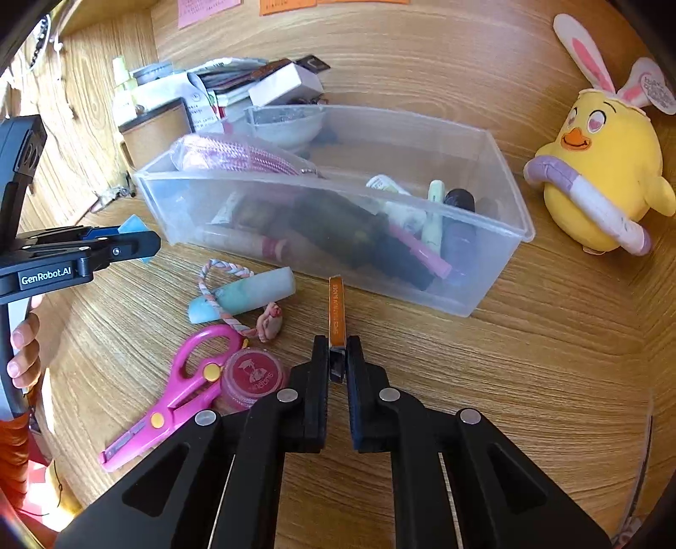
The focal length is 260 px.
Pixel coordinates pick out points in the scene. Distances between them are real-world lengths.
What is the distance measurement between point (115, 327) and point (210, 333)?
0.329ft

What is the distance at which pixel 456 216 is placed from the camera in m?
0.096

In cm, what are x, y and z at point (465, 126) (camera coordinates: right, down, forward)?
(11.9, -13.9, 18.2)

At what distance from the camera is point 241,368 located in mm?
113

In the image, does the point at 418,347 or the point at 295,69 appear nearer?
the point at 418,347

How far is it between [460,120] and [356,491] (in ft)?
1.238

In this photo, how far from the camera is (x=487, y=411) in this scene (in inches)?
4.26

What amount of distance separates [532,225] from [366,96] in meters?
0.296

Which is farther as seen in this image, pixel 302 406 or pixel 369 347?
pixel 369 347

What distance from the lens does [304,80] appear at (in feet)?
0.798

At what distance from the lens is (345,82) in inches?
10.88

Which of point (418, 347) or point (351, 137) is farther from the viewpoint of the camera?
point (351, 137)

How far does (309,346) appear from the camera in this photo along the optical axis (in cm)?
14.2

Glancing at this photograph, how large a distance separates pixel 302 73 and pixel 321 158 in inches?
4.73

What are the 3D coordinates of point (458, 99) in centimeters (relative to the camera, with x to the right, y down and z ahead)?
(15.6, -22.5, 24.0)

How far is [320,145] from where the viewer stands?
254 mm

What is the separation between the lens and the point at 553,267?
0.551 ft
